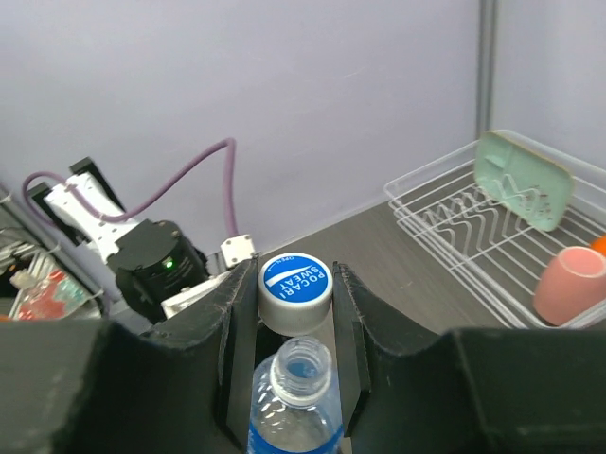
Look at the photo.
I'd like the distance from the camera to pixel [101, 148].
Answer:
70 centimetres
Depth to the rack at [454, 222], please.
Answer:
77 centimetres
distance from camera to pixel [392, 173]?
Answer:
94 centimetres
